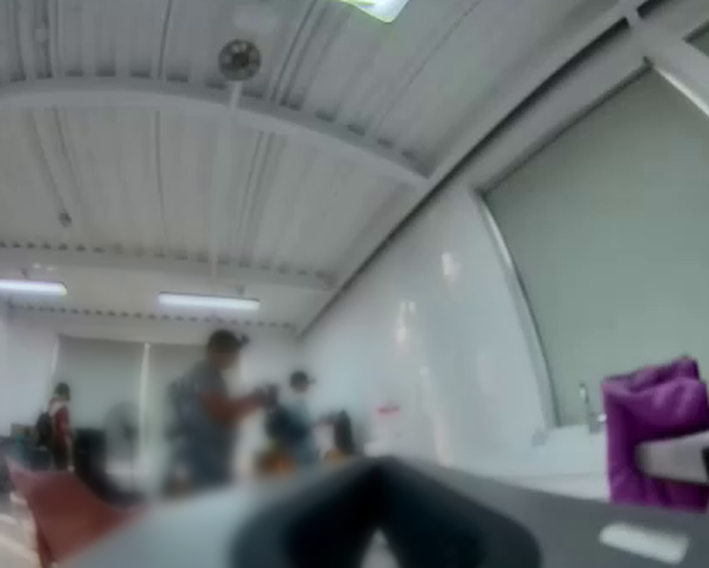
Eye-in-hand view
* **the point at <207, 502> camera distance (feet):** 0.2
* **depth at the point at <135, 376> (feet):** 11.1
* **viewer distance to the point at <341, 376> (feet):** 10.3
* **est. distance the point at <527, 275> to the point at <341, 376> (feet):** 8.1
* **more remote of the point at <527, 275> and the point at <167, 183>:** point at <167, 183>
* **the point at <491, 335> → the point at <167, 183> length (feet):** 8.9
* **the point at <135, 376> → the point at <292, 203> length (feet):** 12.7
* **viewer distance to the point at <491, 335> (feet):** 4.7
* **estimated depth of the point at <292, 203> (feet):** 7.7
